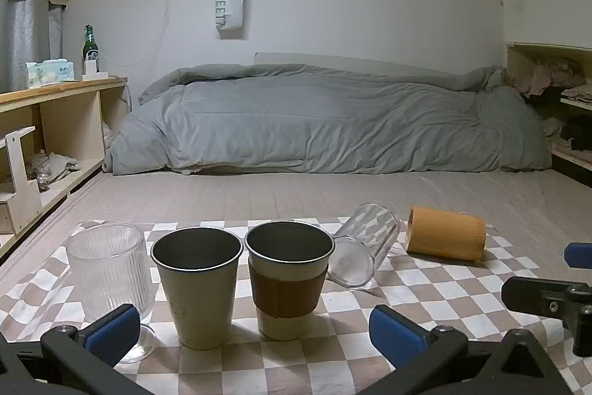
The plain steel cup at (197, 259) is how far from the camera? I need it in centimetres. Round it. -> 35 cm
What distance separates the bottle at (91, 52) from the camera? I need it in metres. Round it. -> 1.23 m
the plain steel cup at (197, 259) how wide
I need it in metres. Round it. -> 0.07 m
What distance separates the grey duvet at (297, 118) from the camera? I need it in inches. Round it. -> 45 in
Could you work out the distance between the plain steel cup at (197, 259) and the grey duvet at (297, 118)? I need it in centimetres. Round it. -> 93 cm
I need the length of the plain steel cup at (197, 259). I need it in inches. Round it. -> 5 in
